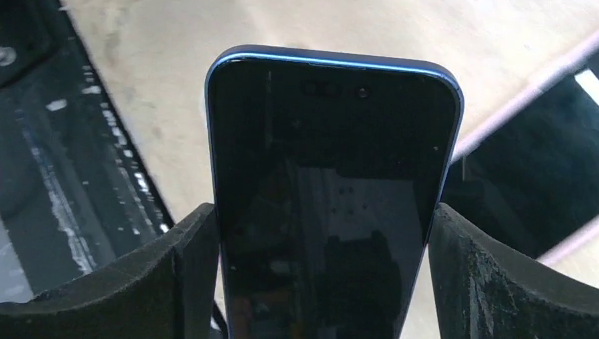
Give the depth of the spot at pixel (189, 145) relative to the camera. Answer: roughly 11.3 in
What distance is there between the spot at pixel (161, 45) and the spot at pixel (475, 134)? Answer: roughly 8.2 in
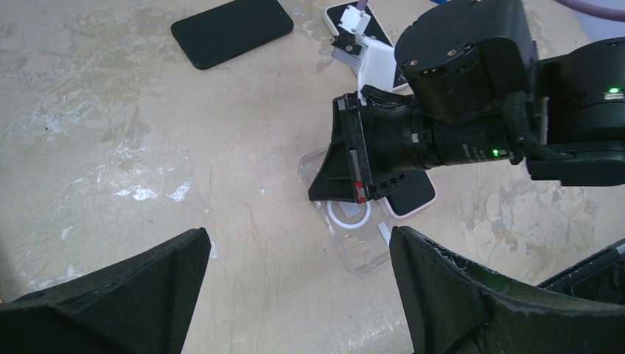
Give the depth of the spot at pixel (100, 173) relative to the camera. Answer: roughly 12.6 in
What distance is there between the spot at pixel (369, 189) and the spot at pixel (100, 173)? Answer: roughly 10.7 in
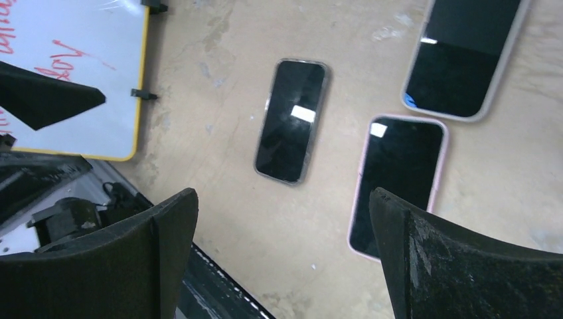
Give the depth of the spot at pixel (209, 14) relative to the camera. Answer: roughly 17.5 in
What distance is there between the spot at pixel (209, 14) and the spot at pixel (135, 114)? Answer: roughly 8.4 in
